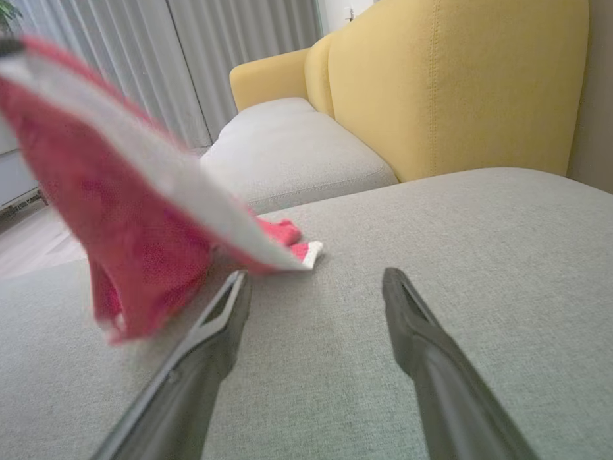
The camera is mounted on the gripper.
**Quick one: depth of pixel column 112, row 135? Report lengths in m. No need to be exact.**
Pixel column 112, row 135 is at a depth of 0.18 metres.

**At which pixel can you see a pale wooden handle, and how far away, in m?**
I don't see a pale wooden handle.

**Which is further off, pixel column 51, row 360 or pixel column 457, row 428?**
Of the pair pixel column 51, row 360 and pixel column 457, row 428, the one farther out is pixel column 51, row 360.

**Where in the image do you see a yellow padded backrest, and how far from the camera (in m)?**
column 450, row 76, 0.56 metres

